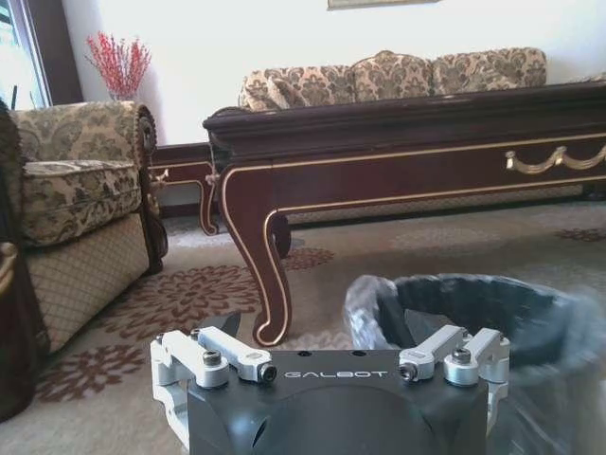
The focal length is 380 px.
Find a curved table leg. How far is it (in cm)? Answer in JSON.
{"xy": [251, 220], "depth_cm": 79.9}
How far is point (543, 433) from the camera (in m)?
0.282
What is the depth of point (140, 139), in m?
1.350
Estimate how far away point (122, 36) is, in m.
2.595
